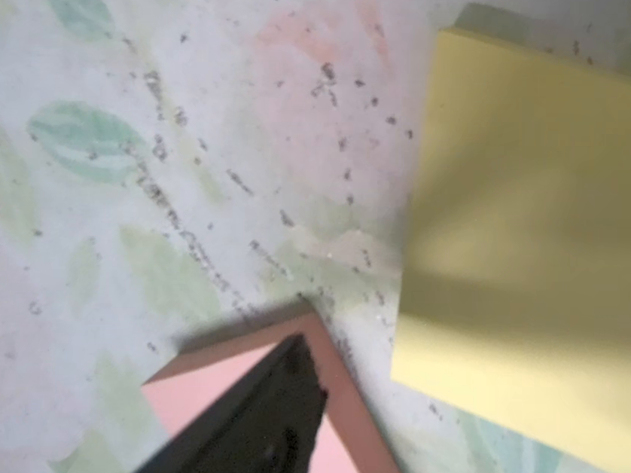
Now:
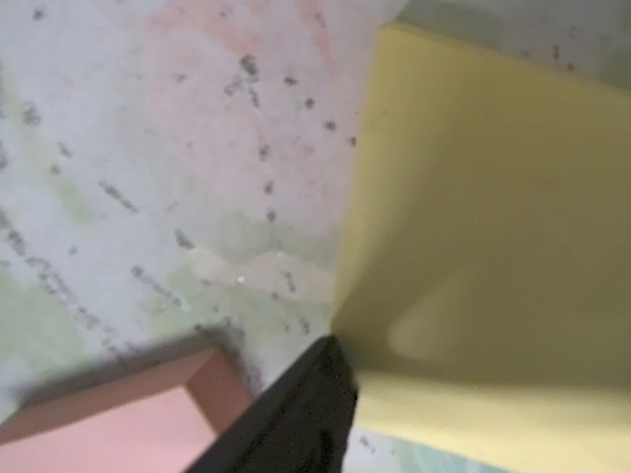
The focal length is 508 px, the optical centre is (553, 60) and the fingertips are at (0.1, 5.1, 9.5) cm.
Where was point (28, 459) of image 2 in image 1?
[180, 393]
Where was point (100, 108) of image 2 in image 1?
[225, 110]
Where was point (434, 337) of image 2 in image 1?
[482, 310]
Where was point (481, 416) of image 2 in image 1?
[533, 391]
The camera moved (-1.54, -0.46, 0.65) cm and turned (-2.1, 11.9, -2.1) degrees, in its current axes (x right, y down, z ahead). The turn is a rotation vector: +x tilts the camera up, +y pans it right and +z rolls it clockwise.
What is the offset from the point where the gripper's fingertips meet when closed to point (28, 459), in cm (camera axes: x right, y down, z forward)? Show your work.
Match in image 1: (180, 393)
Lens distortion: small
With the camera's turn undone = (180, 393) rotated by (2.1, -11.9, 2.1) degrees = (-16, 414)
Shift in y = 414 - 459 = -45 px
Pixels from centre = 414 - 60 = 354 px
Depth = (focal length · move down - pixels from centre · move ahead) / shift = (508 · (-0.46) - 354 · 0.65) / (-45) = (-233.68 - 230.1) / (-45) = -463.78 / (-45) = 10.3 cm
Right of the camera ≈ -10.7 cm
Down from the camera ≈ 7.5 cm
Offset = (right, down, depth) - fingertips = (-10.7, 7.5, 10.3) - (0.1, 5.1, 9.5) = (-10.8, 2.4, 0.8) cm
Would closing now pinch that exact spot? no
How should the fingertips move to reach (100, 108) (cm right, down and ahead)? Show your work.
Match in image 1: (225, 110)
Lens distortion: small
With the camera's turn undone = (225, 110) rotated by (2.1, -11.9, 2.1) degrees = (49, 82)
Shift in x = 49 - 100 = -51 px
Pixels from centre = 49 - 553 = -504 px
Depth = (focal length · move right - pixels from centre · move ahead) / shift = (508 · (-1.54) - (-504) · 0.65) / (-51) = (-782.32 - (-327.6)) / (-51) = -454.72 / (-51) = 8.9 cm
Right of the camera = (x - centre x) · depth / focal length = (100 - 553) · 8.9 / 508 = -7.9 cm
Down from the camera = (y - centre y) · depth / focal length = (108 - 60) · 8.9 / 508 = 0.8 cm
Offset = (right, down, depth) - fingertips = (-7.9, 0.8, 8.9) - (0.1, 5.1, 9.5) = (-8.0, -4.3, -0.6) cm
Would closing now pinch that exact spot? no
